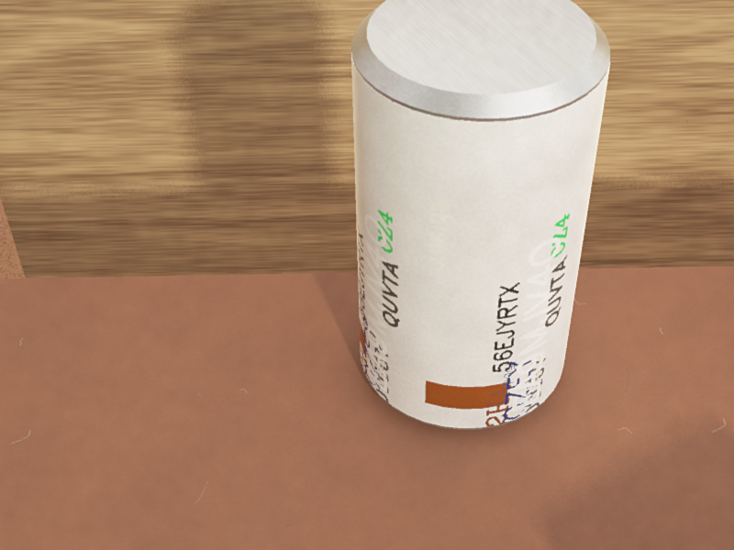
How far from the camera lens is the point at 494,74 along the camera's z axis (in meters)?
0.26

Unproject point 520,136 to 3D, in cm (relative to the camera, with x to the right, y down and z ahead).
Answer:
(3.7, -3.3, 26.2)

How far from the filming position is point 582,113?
268mm

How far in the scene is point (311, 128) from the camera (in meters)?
0.66

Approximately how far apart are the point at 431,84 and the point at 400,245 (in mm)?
50

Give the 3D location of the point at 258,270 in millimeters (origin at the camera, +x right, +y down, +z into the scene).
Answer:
(-73, -3, 741)

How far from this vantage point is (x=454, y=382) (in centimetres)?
32.0

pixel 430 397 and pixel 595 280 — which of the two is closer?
pixel 430 397

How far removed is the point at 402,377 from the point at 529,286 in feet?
0.17

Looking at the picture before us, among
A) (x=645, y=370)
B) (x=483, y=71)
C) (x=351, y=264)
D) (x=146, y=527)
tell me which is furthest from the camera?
(x=351, y=264)

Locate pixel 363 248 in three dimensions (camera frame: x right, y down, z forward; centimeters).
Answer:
(-0.1, -0.7, 31.3)

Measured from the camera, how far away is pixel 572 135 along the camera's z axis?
270 millimetres

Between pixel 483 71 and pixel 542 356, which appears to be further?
pixel 542 356

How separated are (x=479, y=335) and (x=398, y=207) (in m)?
0.05

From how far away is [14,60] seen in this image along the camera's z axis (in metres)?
0.63

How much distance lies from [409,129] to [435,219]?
0.087 feet

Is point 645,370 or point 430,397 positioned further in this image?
point 645,370

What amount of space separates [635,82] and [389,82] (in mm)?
411

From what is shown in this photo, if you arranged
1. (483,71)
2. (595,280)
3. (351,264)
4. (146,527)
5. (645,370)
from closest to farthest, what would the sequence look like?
(483,71) < (146,527) < (645,370) < (595,280) < (351,264)

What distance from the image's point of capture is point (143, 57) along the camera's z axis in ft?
2.06

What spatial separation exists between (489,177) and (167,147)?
17.06 inches

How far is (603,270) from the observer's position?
392 millimetres

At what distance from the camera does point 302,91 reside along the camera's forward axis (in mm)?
645
